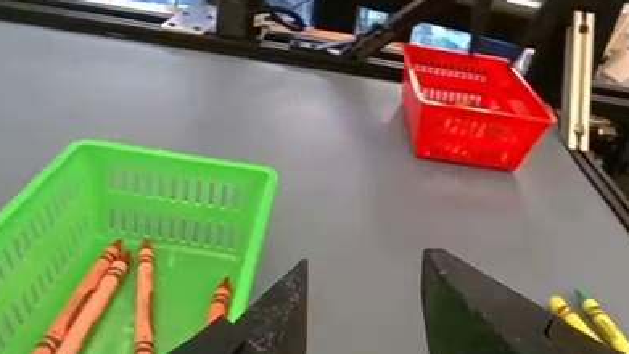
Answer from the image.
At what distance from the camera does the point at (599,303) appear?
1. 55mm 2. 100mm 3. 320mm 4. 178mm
3. 320mm
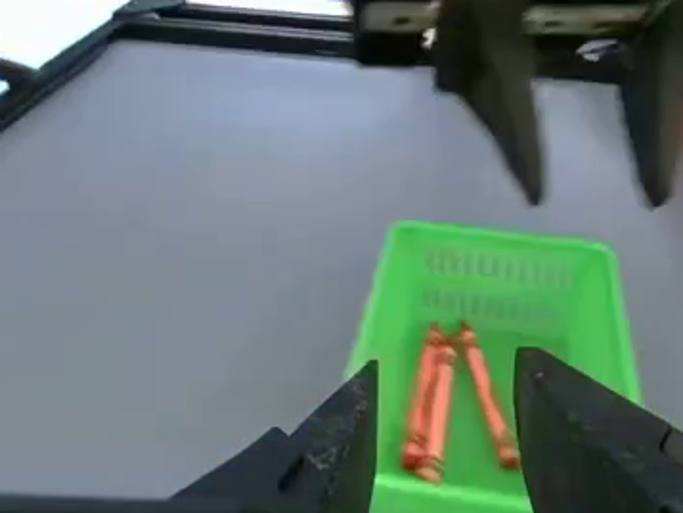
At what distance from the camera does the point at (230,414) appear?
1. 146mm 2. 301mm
2. 301mm
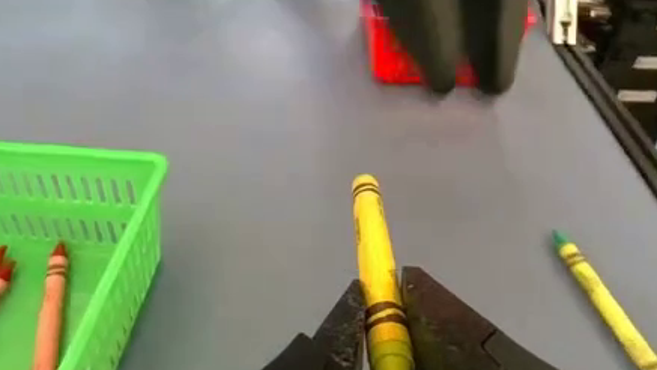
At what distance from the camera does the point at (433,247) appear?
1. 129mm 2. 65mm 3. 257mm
3. 257mm
